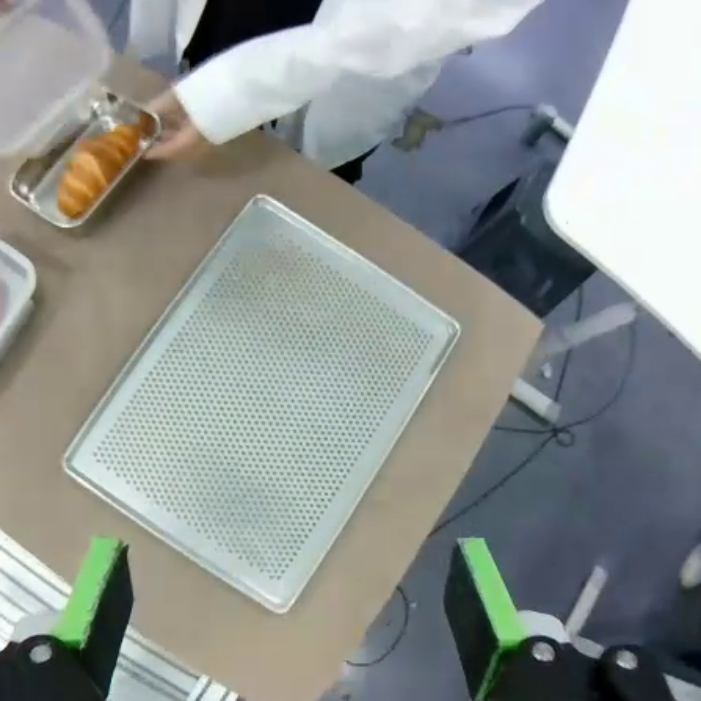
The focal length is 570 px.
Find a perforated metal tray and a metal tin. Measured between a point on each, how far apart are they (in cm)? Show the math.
Perforated metal tray: pixel (246, 428), depth ≈ 64.7 cm
Metal tin: pixel (33, 185), depth ≈ 65.3 cm
Gap in the image plane ≈ 41.7 cm
Depth gap = 65.3 − 64.7 = 0.6 cm
Total distance = √(gap in the image plane² + depth gap²) = √(41.7² + 0.6²) = 41.7 cm
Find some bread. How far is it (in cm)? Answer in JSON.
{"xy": [99, 156], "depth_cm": 62.7}
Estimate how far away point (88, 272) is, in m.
0.66
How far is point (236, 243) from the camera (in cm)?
67.7
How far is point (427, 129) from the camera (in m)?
1.75
